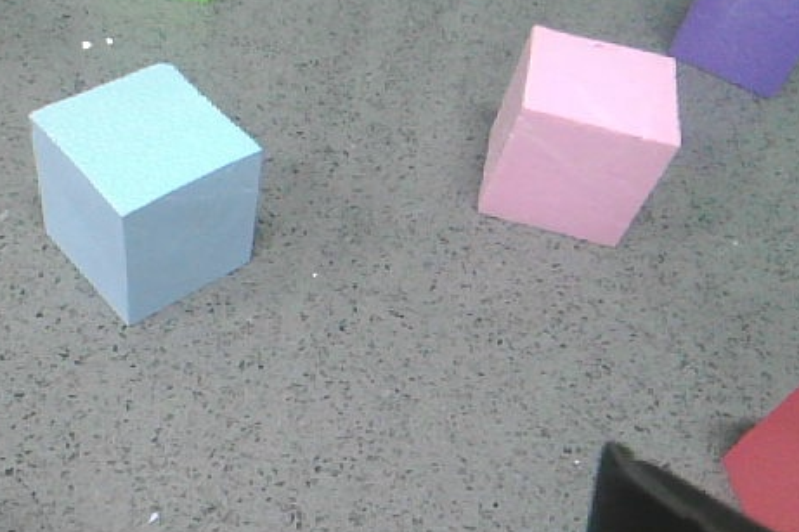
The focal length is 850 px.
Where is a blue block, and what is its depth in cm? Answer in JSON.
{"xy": [149, 177], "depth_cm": 28.6}
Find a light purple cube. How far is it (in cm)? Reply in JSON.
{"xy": [765, 0], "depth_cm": 42.8}
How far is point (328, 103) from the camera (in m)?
0.41
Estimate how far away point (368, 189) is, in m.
0.38
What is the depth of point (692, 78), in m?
0.46
